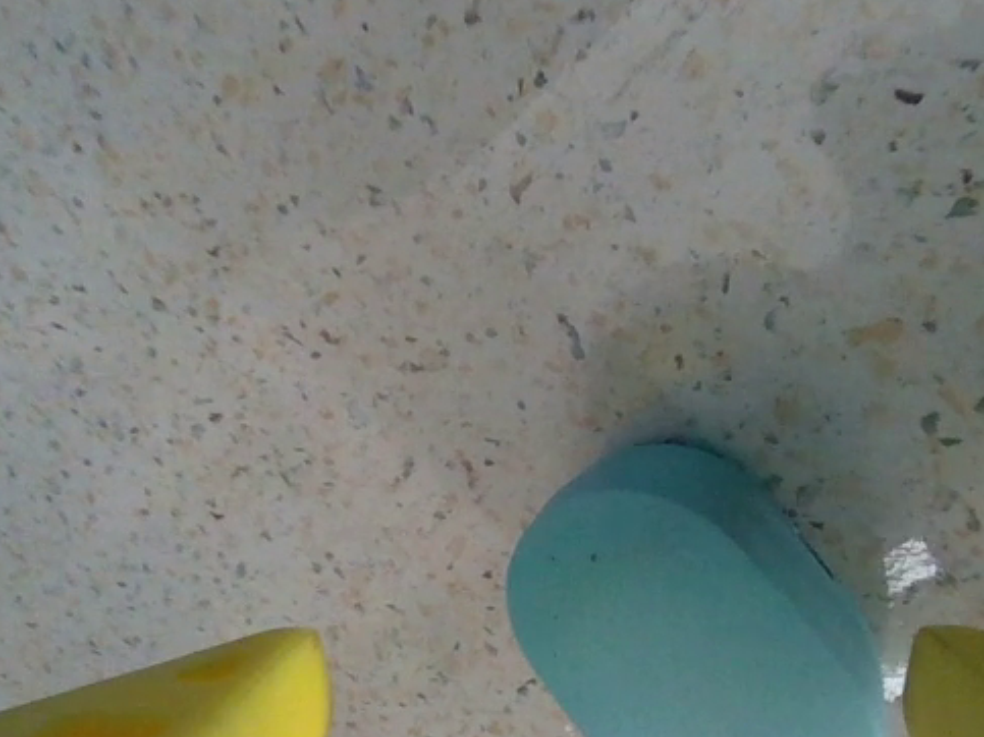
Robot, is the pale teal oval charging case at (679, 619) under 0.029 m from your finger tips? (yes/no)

yes

